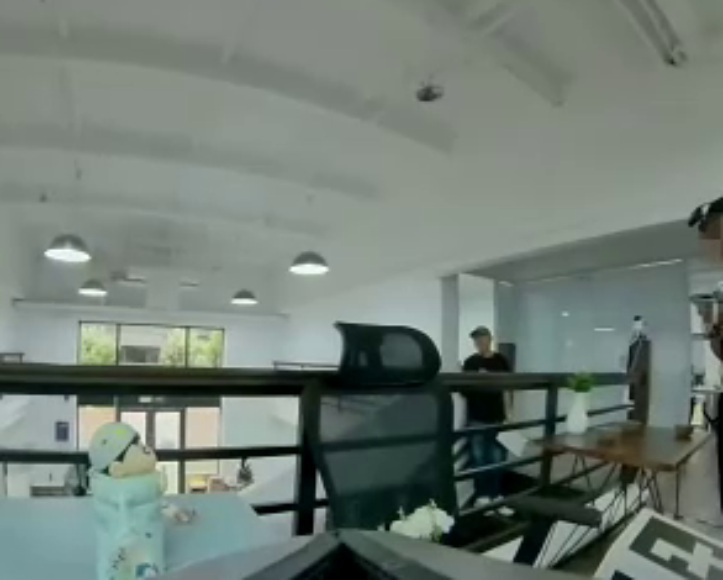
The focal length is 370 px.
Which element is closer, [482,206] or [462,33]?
[462,33]

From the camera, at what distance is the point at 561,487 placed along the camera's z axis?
6.188 ft

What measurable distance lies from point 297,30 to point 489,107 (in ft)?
7.127

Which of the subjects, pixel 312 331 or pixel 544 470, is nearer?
pixel 544 470

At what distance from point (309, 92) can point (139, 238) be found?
3575 millimetres

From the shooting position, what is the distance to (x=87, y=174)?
3834 millimetres

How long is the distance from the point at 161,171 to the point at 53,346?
3.448m

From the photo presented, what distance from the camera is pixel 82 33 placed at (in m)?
2.314

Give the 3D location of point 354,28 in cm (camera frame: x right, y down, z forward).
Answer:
(5.1, -223.6, 298.3)

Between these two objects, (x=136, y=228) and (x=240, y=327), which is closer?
(x=136, y=228)

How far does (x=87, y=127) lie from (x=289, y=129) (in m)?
2.290

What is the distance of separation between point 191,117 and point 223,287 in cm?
337.4

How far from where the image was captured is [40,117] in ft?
9.487

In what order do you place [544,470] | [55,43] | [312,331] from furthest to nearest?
[312,331] → [55,43] → [544,470]

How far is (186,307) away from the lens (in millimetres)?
6023

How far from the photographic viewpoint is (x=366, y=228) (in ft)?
19.966

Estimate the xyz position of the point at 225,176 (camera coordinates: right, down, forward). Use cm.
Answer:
(-170.1, -154.3, 462.4)

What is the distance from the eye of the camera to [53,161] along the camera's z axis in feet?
11.243

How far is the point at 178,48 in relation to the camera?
2.868m

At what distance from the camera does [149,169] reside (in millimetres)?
4112

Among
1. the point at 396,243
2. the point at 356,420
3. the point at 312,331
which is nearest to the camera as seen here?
the point at 356,420

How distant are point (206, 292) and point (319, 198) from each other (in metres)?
2.655

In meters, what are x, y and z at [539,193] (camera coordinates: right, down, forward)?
(1.883, -1.024, 3.974)
